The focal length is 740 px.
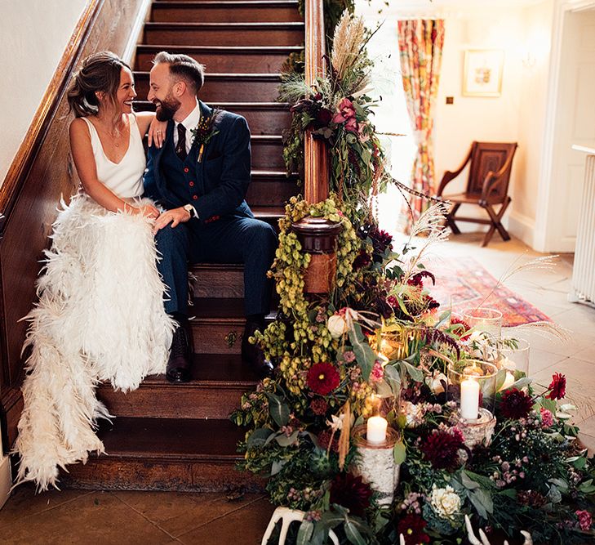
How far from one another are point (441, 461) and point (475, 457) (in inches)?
8.6

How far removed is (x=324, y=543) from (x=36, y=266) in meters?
1.59

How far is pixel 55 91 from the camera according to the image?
3.11 meters

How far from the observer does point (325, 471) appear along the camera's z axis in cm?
235

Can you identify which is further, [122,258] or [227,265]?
[227,265]

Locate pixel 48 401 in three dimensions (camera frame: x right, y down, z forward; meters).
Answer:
(-0.92, 0.48, 2.72)

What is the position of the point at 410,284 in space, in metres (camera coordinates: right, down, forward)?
(0.47, 0.05, 3.06)

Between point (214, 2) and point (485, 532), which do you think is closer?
point (485, 532)

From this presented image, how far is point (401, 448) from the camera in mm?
2330

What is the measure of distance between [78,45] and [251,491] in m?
2.18

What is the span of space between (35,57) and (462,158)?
5483mm

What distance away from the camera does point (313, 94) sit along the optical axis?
3.19 m

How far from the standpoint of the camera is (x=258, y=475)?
2.61 m

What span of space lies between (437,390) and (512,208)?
204 inches

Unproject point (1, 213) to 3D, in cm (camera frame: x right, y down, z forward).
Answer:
(-105, -21, 260)

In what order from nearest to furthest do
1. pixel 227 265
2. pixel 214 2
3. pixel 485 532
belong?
pixel 485 532, pixel 227 265, pixel 214 2

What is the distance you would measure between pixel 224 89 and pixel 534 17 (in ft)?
12.9

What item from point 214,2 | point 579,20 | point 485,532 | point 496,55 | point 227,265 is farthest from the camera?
point 496,55

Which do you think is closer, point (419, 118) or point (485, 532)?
point (485, 532)

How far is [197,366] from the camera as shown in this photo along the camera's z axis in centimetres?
301

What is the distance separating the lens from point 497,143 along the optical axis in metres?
7.47

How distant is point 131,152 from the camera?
3.20m

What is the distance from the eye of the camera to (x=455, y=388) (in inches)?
104
